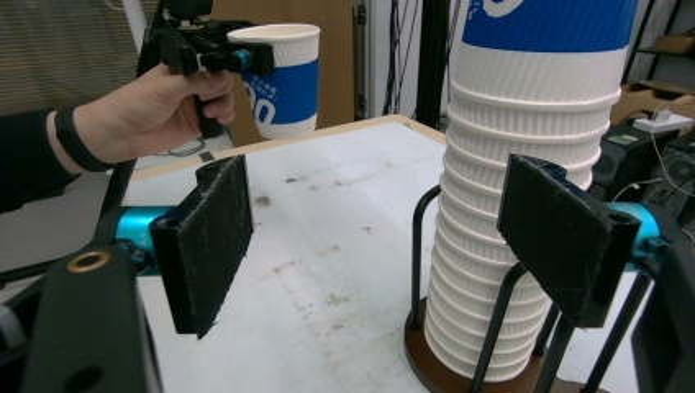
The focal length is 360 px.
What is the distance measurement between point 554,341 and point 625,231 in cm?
11.9

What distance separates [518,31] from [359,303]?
251 mm

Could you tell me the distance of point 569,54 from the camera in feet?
0.466

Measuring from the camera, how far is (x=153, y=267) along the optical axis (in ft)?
0.255

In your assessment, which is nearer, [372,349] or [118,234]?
[118,234]

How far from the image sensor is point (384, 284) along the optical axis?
13.61 inches

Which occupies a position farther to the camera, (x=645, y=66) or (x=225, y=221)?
(x=645, y=66)

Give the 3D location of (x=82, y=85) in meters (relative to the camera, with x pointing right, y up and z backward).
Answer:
(-1.334, 0.556, -1.783)

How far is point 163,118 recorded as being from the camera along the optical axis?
0.330 m

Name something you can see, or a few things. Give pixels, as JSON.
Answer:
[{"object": "wire hoops", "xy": [417, 248]}]

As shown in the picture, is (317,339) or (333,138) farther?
(333,138)

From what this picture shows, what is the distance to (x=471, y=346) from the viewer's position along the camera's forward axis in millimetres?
231

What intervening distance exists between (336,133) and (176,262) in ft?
2.143

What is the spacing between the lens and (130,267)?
0.064 meters

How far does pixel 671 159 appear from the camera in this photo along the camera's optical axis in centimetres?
135.5

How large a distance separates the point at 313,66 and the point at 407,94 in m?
1.452

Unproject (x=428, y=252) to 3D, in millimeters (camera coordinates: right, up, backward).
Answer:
(88, -62, -384)

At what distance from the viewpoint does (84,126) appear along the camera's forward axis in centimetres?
32.2
